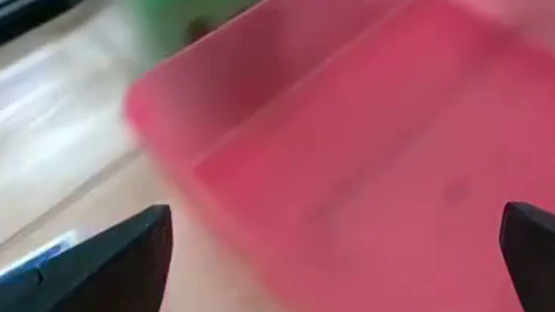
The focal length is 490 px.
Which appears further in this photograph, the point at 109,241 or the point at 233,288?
the point at 233,288

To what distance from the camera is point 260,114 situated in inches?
11.22

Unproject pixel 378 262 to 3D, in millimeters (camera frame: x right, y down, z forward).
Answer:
(48, 50, 233)

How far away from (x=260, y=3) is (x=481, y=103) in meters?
0.14

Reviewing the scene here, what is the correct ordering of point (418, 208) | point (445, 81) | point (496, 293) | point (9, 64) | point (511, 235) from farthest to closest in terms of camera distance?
point (9, 64), point (445, 81), point (418, 208), point (496, 293), point (511, 235)

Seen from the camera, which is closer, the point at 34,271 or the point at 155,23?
the point at 34,271

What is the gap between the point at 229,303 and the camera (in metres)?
0.23

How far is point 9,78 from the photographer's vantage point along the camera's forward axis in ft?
1.04

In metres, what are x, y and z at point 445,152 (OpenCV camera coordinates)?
(0.093, -0.002, 0.266)

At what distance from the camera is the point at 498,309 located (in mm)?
217

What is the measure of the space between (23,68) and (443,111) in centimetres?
26.6

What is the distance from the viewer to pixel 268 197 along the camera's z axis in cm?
25.5

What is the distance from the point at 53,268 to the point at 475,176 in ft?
0.75

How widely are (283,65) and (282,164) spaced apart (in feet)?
0.19

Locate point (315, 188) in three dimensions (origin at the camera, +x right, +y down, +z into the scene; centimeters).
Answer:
(2.0, 1.7, 25.7)

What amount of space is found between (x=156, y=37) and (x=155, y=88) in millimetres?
50

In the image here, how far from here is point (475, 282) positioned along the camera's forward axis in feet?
0.74

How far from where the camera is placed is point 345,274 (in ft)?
0.75

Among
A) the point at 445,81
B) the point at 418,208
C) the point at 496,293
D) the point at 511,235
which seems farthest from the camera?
the point at 445,81

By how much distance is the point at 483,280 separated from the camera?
0.23m

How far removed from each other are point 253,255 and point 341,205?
0.173 ft

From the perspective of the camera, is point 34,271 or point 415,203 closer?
point 34,271

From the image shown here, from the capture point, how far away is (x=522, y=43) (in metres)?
0.31
